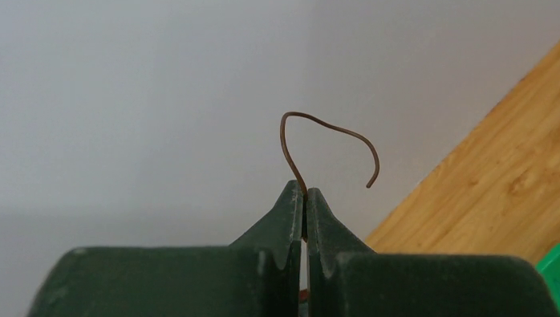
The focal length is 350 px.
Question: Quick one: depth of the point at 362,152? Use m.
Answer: 0.61 m

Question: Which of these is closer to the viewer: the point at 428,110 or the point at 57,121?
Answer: the point at 57,121

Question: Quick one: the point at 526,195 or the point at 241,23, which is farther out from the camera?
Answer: the point at 526,195

